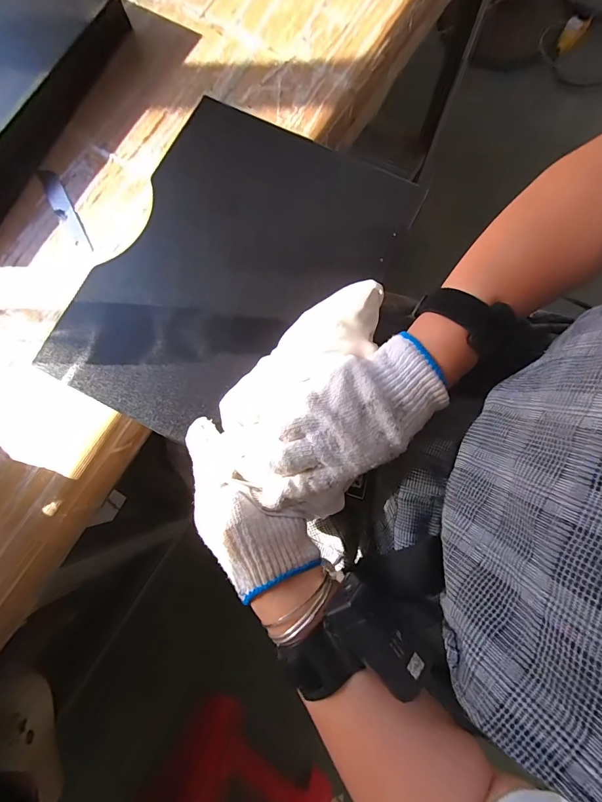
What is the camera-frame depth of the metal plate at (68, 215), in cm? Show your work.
Opposite edges: (43, 169), (84, 250)
Physical size parallel to the image plane: about 8.6 cm
Size in pixels = sqrt((84 - 43)^2 + (250 - 169)^2) = 91 px
Focal length: about 370 px
Distance = focal length * physical size / size in pixels = 370 * 8.6 / 91 = 35.0 cm
